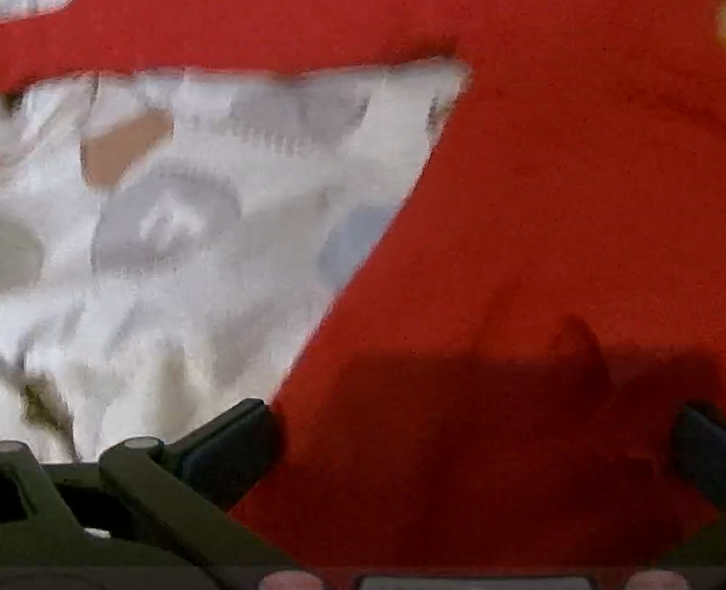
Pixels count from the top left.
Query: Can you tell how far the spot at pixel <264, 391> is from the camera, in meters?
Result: 0.187
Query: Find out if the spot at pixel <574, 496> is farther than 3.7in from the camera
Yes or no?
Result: yes
